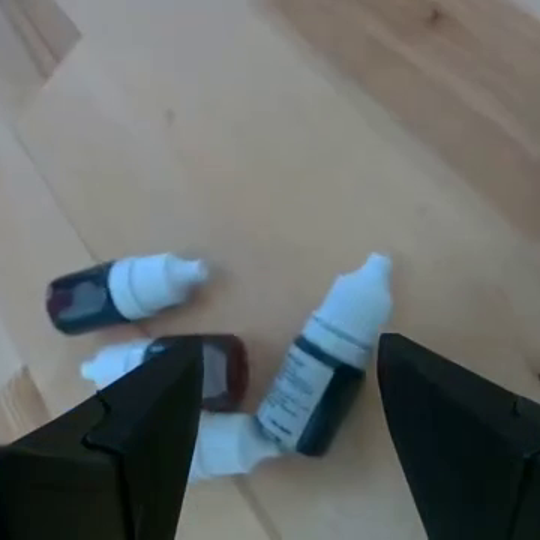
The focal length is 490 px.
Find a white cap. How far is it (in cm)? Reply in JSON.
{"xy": [153, 279], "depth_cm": 13.2}
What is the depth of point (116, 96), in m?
0.17
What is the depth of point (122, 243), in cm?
15.6
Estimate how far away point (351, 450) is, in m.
0.12
